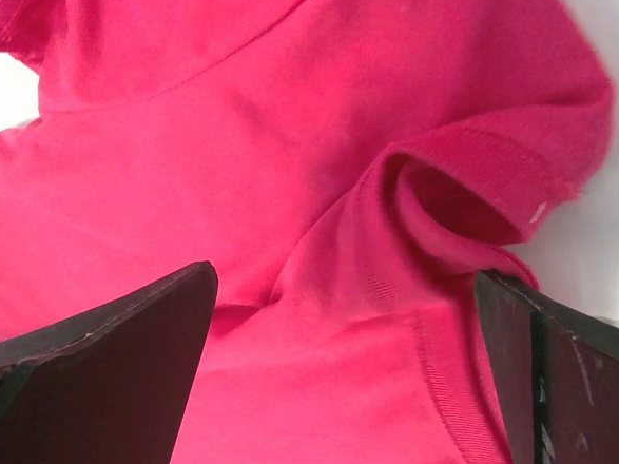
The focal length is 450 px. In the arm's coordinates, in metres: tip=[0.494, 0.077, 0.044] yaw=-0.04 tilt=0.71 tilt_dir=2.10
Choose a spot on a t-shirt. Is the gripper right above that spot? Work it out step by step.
T-shirt: pixel (323, 128)
Going straight down, the gripper lands at: (357, 264)
Offset right in the image ≈ -0.018 m
Offset up in the image ≈ 0.045 m
Image right, in the arm's axes = (cos(yaw), sin(yaw)) = (cos(-0.04), sin(-0.04)) = (0.999, -0.040)
Image up, in the arm's axes = (-sin(yaw), cos(yaw)) = (0.040, 0.999)
Move = offset right × image right + offset up × image up = -0.018 × (0.999, -0.040) + 0.045 × (0.040, 0.999) = (-0.016, 0.046) m
New position = tip + move = (0.494, 0.077) + (-0.016, 0.046) = (0.478, 0.123) m
Distance to move = √((-0.016)² + 0.046²) = 0.049 m
Lined up (within 0.02 m)? 0.049 ≥ 0.02, so no
